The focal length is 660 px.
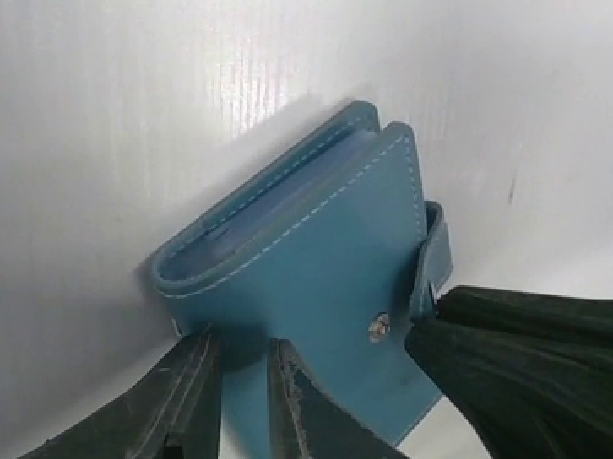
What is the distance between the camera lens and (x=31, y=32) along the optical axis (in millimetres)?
114

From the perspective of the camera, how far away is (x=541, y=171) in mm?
265

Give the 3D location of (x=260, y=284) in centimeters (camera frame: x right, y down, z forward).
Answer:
(-1.1, 1.2, 14.8)

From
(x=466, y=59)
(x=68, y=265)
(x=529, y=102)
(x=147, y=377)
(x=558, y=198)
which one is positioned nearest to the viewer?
(x=147, y=377)

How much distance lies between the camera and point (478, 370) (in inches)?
6.43

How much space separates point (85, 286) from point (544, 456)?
114mm

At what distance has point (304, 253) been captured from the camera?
15.4 centimetres

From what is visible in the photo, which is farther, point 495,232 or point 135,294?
point 495,232

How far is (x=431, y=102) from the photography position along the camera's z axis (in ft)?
0.658

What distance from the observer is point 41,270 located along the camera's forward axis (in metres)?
0.128

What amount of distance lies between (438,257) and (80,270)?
0.340 feet

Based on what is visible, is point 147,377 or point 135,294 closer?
point 147,377

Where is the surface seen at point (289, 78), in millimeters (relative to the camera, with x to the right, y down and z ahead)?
(-5, -36, 159)

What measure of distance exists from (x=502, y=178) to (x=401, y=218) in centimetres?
8.6

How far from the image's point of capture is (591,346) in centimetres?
15.4

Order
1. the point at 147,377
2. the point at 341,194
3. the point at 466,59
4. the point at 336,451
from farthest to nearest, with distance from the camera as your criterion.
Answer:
the point at 466,59
the point at 341,194
the point at 147,377
the point at 336,451

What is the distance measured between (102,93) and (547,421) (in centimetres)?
12.1

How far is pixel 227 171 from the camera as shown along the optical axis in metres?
0.154

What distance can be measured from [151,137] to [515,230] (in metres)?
0.173

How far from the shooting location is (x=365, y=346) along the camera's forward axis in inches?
7.26

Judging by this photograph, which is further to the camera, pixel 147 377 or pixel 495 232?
pixel 495 232

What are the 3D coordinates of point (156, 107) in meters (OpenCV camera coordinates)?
(-0.031, -0.025, 0.136)

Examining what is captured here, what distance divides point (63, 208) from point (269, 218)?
0.148 ft
